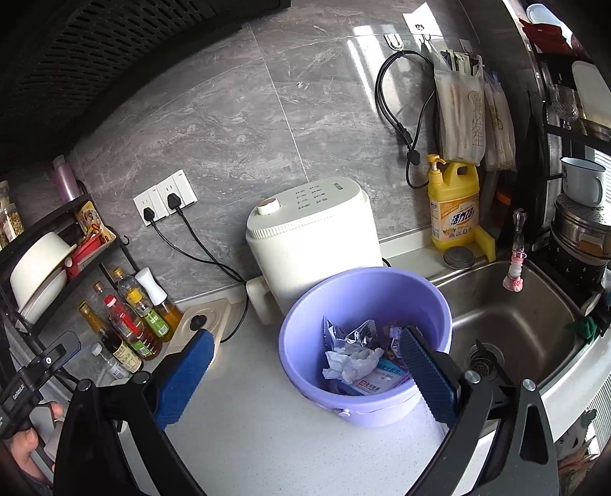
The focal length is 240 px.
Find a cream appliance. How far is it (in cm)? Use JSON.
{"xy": [315, 231], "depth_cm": 30.7}
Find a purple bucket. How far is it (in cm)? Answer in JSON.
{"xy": [385, 295], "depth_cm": 31.6}
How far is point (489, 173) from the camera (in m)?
0.44
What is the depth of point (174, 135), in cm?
41.7
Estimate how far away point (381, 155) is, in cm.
47.2
